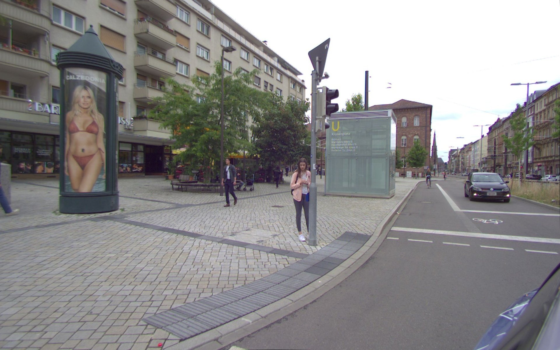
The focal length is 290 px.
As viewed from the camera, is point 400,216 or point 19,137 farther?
point 19,137

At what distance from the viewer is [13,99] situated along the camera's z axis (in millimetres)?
17575

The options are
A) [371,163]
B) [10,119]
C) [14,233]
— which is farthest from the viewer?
[10,119]

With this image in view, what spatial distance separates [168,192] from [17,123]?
34.7ft

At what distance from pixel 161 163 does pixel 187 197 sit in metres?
17.3

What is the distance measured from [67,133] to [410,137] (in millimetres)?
73915

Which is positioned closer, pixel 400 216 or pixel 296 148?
pixel 400 216

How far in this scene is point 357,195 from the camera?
50.2ft

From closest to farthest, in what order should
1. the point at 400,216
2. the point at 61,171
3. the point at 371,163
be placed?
the point at 61,171 → the point at 400,216 → the point at 371,163

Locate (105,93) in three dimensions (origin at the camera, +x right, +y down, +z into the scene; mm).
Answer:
(-5036, -2222, 8515)

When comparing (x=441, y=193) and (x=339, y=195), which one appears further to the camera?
(x=441, y=193)

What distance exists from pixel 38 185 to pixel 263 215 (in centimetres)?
1413

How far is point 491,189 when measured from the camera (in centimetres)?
1417

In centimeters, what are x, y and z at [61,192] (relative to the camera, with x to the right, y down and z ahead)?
(-614, 57, 826)

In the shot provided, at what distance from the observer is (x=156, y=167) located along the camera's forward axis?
31952 millimetres

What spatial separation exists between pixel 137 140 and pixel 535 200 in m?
28.1

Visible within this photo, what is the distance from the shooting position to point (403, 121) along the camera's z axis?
77.1 m

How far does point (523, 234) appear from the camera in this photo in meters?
6.90

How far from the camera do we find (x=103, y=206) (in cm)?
851

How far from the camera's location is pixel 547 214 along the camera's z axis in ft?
32.8

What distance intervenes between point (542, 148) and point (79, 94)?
90066mm

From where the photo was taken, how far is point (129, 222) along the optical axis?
7.27m

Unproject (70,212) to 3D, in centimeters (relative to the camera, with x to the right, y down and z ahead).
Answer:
(-576, 109, 810)
